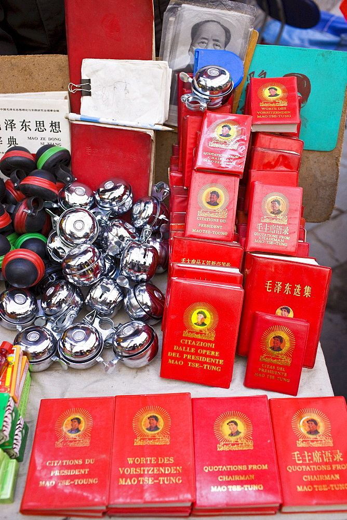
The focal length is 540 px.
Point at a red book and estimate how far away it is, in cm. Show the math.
Position in the image: (70, 456)
Edges: (53, 512), (85, 398)
Size in pixels = sqrt((85 - 53)^2 + (512 - 398)^2) = 118 px
True size ≈ 12.7 cm
Depth = focal length * true size / size in pixels = 540 * 12.7 / 118 = 58.1 cm
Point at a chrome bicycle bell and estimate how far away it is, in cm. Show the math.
Position in the image: (133, 345)
Edges: (105, 366), (154, 330)
Size in pixels = sqrt((154 - 105)^2 + (366 - 330)^2) = 61 px
True size ≈ 7.6 cm
Depth = focal length * true size / size in pixels = 540 * 7.6 / 61 = 67.3 cm
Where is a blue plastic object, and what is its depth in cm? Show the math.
Position in the image: (220, 61)
Edges: (195, 53), (243, 70)
Size in pixels = sqrt((243 - 195)^2 + (70 - 53)^2) = 51 px
True size ≈ 7.4 cm
Depth = focal length * true size / size in pixels = 540 * 7.4 / 51 = 78.4 cm
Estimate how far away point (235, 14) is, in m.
0.813
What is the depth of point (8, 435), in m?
0.575
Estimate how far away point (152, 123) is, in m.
0.845
